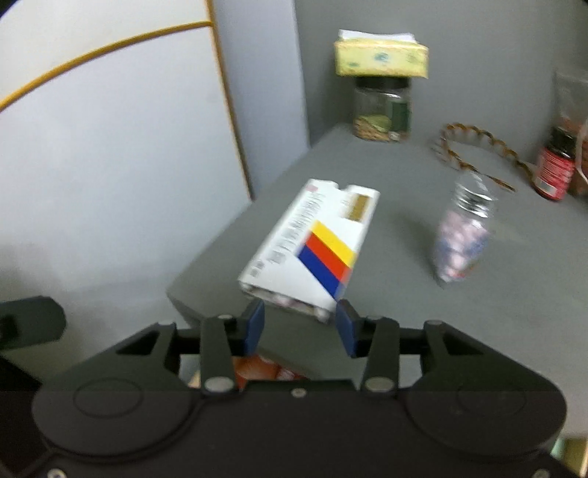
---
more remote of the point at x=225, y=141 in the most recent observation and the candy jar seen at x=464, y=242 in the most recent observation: the point at x=225, y=141 in the most recent observation
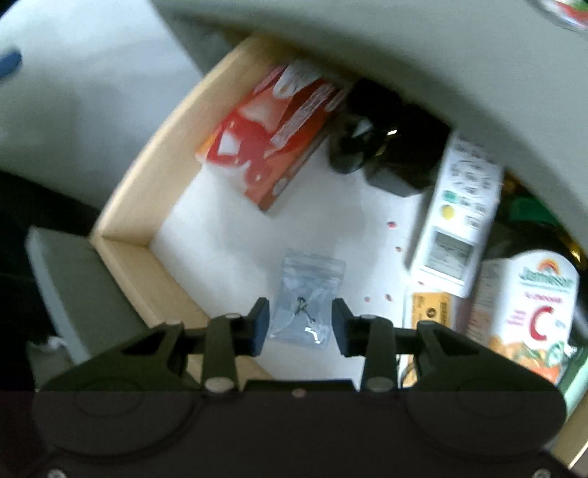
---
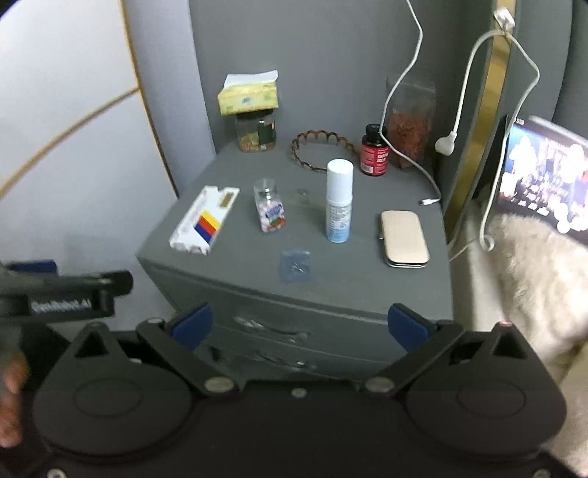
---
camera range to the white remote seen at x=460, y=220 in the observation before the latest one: 7 inches
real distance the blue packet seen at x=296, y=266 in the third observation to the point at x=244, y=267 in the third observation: 3 inches
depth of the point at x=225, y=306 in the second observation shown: 9 inches
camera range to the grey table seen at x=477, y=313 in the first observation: 6 inches
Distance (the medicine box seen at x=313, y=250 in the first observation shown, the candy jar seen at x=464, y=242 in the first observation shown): 5 inches
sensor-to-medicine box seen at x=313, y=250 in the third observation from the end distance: 8 inches
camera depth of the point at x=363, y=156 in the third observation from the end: 14 inches
